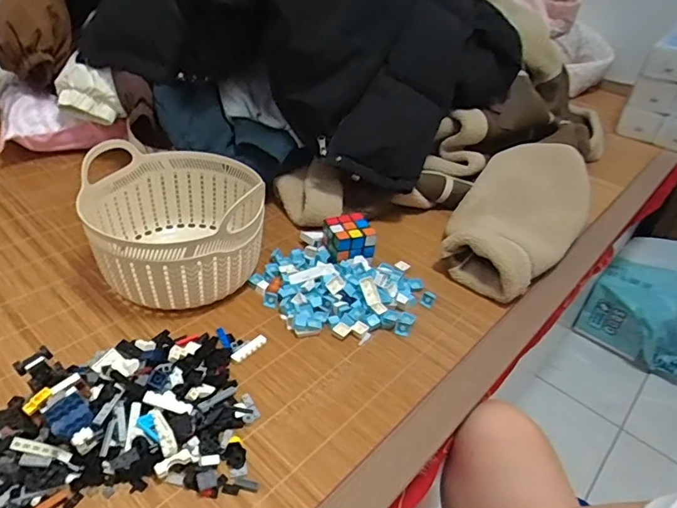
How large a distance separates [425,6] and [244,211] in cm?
50.5

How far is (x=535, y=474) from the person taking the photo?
1.773ft

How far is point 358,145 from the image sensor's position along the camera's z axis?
81.8cm

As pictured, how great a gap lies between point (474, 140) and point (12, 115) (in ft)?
2.723

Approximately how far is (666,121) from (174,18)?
3.780 feet

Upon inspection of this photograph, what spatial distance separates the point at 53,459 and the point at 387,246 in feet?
1.709

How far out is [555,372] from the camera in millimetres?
1286

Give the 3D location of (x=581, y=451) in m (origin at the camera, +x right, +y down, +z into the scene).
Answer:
(0.550, 0.446, 1.130)

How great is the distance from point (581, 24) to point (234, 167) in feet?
4.267

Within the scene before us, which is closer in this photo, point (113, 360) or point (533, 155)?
point (113, 360)

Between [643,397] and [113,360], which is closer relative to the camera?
[113,360]

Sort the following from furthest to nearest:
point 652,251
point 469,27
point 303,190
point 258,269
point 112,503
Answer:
point 652,251
point 469,27
point 303,190
point 258,269
point 112,503

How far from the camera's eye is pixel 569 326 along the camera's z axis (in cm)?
138.9

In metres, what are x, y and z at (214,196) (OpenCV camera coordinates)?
(-0.188, -0.087, 0.756)

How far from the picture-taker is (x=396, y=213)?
0.879 m

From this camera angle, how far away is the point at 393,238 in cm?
81.0

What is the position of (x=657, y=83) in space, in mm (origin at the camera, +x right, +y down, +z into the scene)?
(757, -406, 1186)

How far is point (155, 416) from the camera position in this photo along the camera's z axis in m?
0.489

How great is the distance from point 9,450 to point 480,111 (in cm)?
86.6

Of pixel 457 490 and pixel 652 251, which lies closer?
pixel 457 490

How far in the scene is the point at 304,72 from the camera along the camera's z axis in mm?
731

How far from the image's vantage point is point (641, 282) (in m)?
1.294

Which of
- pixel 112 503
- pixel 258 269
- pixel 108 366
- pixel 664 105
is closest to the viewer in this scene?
pixel 112 503
